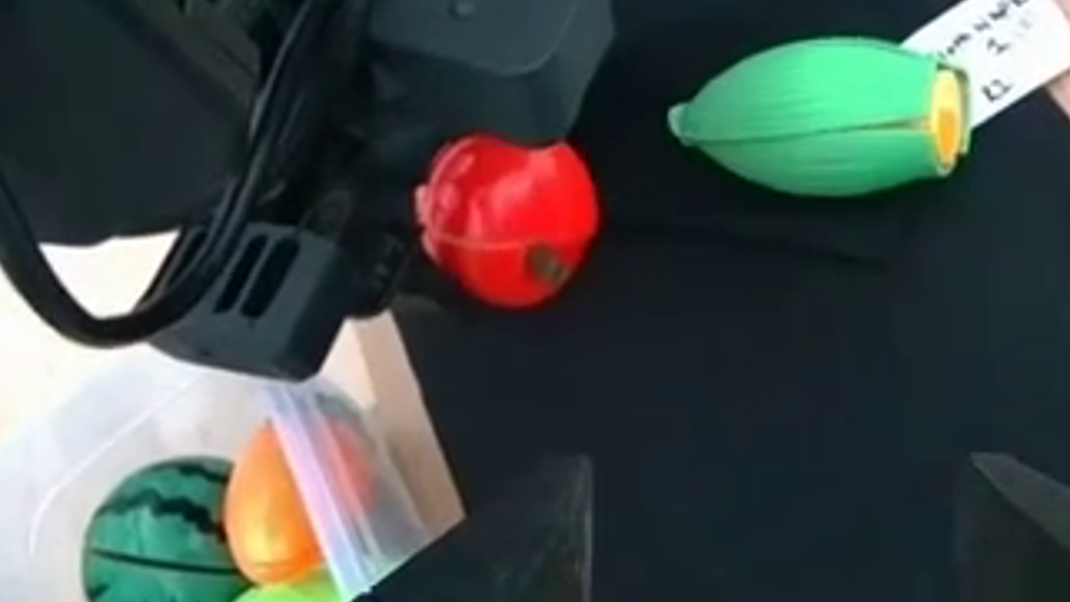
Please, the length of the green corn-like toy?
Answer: 3.7 inches.
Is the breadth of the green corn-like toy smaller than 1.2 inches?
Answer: Nope.
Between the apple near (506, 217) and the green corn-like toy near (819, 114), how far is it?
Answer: 4.0 inches.
